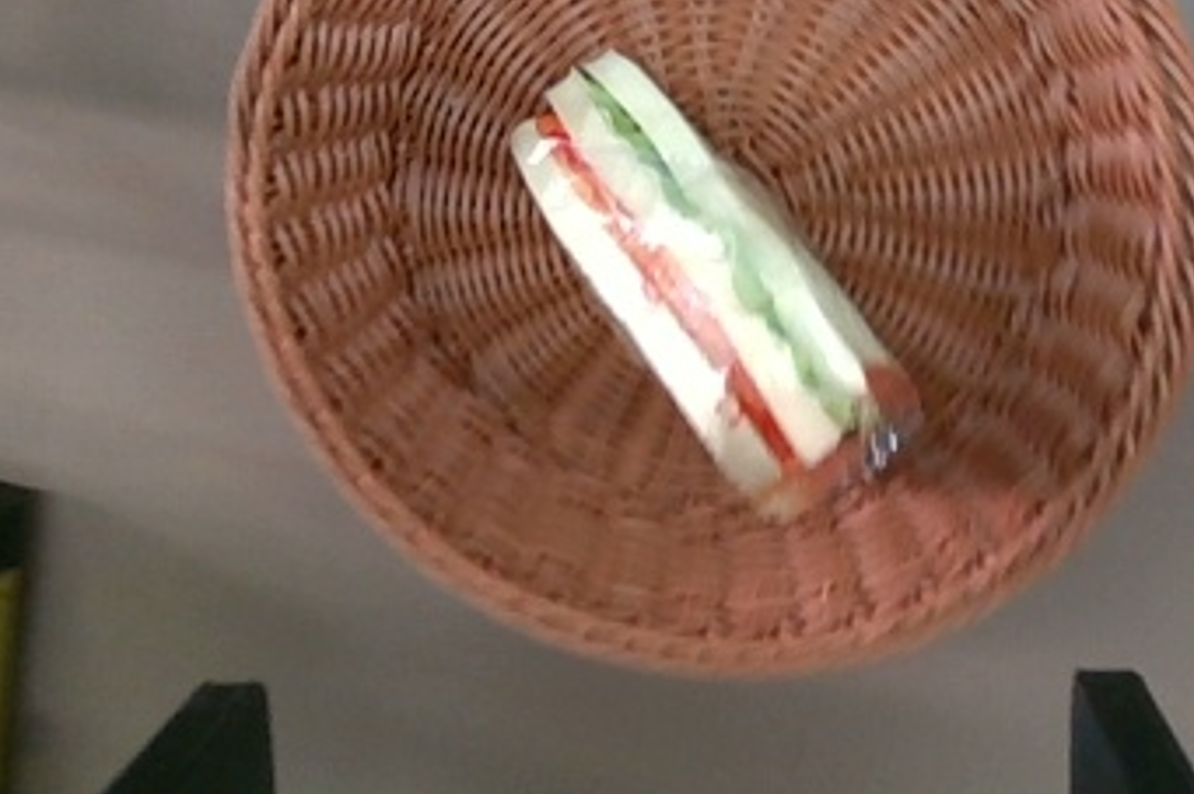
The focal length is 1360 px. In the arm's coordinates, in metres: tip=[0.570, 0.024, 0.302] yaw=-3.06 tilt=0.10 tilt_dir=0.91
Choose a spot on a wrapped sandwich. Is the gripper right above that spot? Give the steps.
Wrapped sandwich: pixel (702, 288)
Spot straight below the gripper: (778, 150)
Error right in the image ≈ -0.017 m
Error up in the image ≈ -0.024 m
Image right, in the arm's axes = (cos(yaw), sin(yaw)) = (cos(-3.06), sin(-3.06)) = (-0.997, -0.082)
Image up, in the arm's axes = (-sin(yaw), cos(yaw)) = (0.082, -0.997)
Move = error right × image right + error up × image up = -0.017 × (-0.997, -0.082) + (-0.024) × (0.082, -0.997) = (0.015, 0.025) m
Goal = tip + move = (0.570, 0.024) + (0.015, 0.025) = (0.585, 0.049) m
Length of the move = √(0.015² + 0.025²) = 0.029 m
Lined up (within 0.02 m)? 0.029 ≥ 0.02, so no
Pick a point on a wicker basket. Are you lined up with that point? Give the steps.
Wicker basket: pixel (386, 8)
Spot straight below the gripper: (778, 150)
Error right in the image ≈ -0.120 m
Error up in the image ≈ 0.049 m
Image right, in the arm's axes = (cos(yaw), sin(yaw)) = (cos(-3.06), sin(-3.06)) = (-0.997, -0.082)
Image up, in the arm's axes = (-sin(yaw), cos(yaw)) = (0.082, -0.997)
Move = error right × image right + error up × image up = -0.120 × (-0.997, -0.082) + 0.049 × (0.082, -0.997) = (0.124, -0.039) m
Goal = tip + move = (0.570, 0.024) + (0.124, -0.039) = (0.694, -0.015) m
Length of the move = √(0.124² + (-0.039)²) = 0.130 m
Lined up (within 0.02 m)? 0.130 ≥ 0.02, so no
